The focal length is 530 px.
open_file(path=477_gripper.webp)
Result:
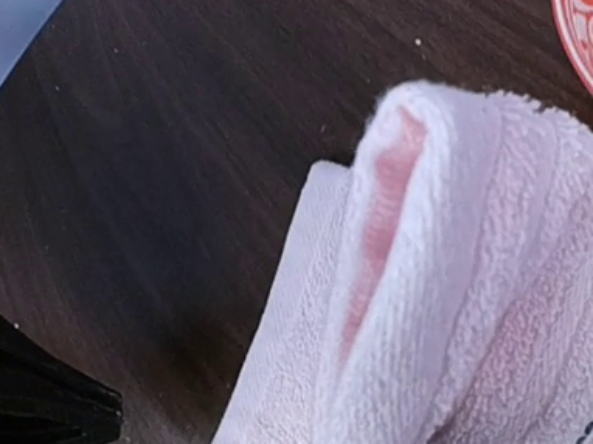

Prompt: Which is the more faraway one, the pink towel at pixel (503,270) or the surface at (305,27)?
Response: The surface at (305,27)

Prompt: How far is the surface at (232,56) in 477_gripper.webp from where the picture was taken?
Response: Approx. 26.2 cm

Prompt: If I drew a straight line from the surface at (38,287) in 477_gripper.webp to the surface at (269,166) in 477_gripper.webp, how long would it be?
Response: Approx. 18.1 cm

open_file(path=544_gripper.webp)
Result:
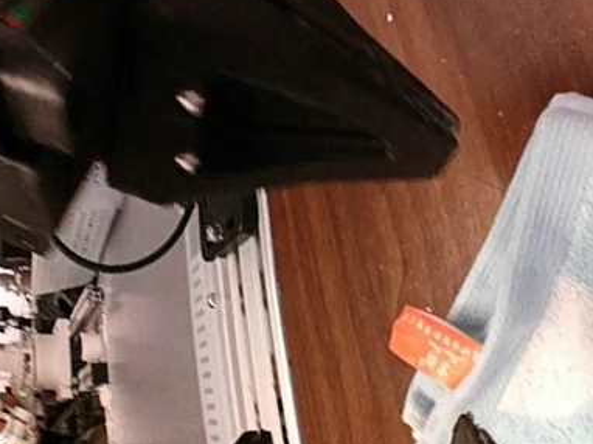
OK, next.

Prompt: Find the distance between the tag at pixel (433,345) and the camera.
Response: Approx. 15.0 cm

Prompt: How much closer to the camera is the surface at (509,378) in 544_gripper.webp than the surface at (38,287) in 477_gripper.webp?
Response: 17.6 cm

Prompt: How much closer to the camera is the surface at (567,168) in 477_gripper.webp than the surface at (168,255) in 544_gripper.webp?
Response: 34.0 cm

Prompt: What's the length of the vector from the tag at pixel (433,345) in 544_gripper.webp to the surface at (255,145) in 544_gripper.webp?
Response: Approx. 7.8 cm

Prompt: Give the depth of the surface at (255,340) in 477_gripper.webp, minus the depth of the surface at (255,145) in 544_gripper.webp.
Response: 9.2 cm

